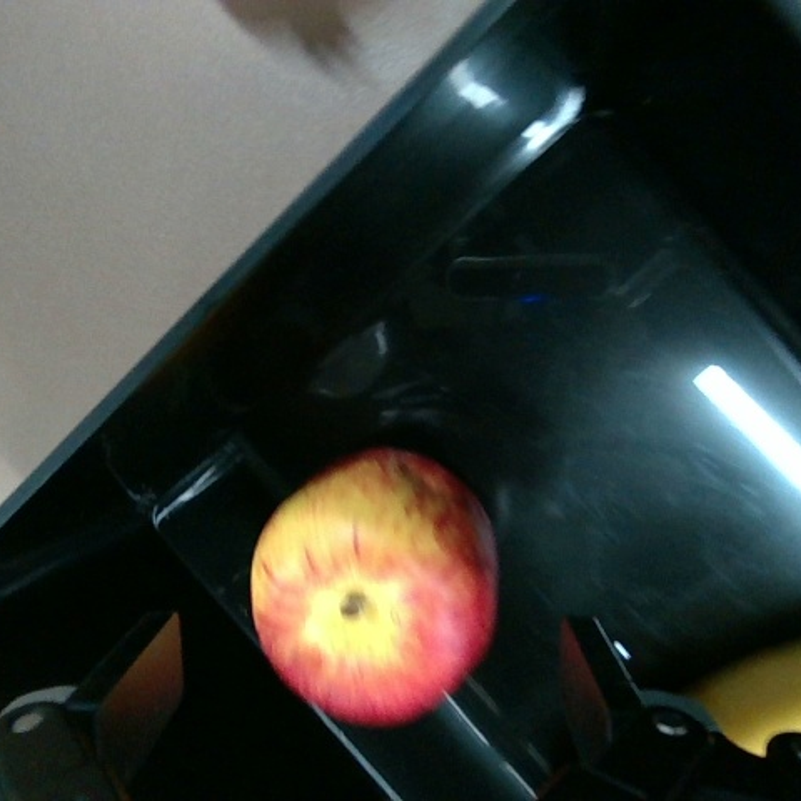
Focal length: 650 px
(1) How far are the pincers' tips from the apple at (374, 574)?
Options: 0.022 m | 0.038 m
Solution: 0.022 m
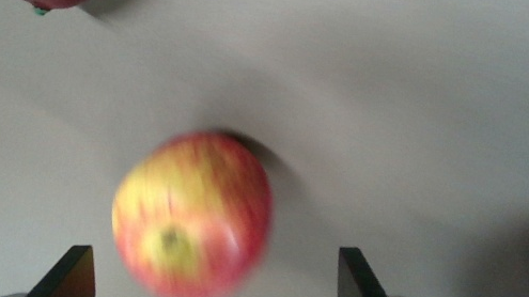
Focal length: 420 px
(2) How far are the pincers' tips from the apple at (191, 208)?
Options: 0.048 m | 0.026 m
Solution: 0.026 m
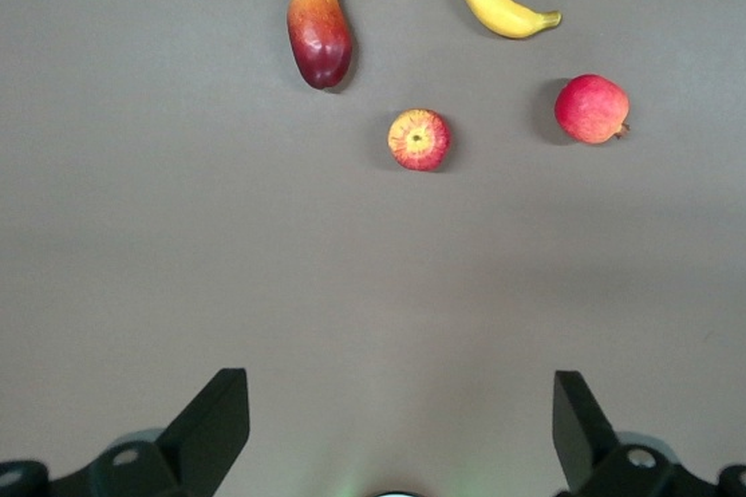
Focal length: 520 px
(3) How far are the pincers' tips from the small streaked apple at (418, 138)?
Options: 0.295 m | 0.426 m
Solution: 0.426 m
